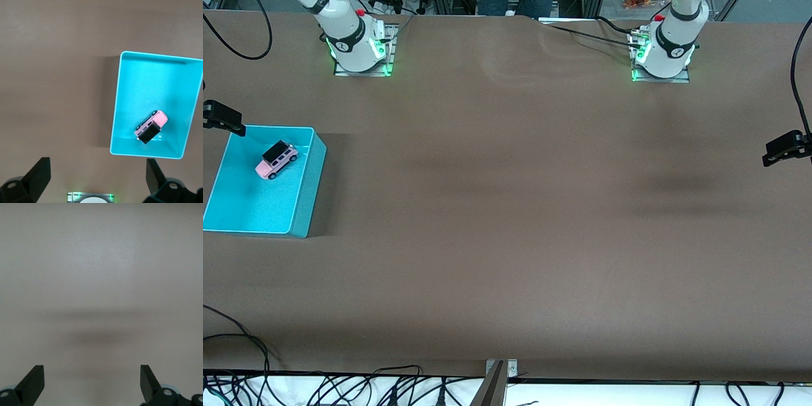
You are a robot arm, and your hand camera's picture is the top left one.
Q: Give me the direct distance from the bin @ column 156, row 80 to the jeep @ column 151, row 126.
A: I'd say 0.156 metres.
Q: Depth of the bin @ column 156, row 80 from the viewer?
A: 0.556 metres or so.
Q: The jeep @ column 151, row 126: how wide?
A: That'd be about 0.058 metres.
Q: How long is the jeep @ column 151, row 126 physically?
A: 0.128 metres end to end.
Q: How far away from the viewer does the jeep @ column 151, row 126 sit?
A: The camera is 0.543 metres from the jeep @ column 151, row 126.
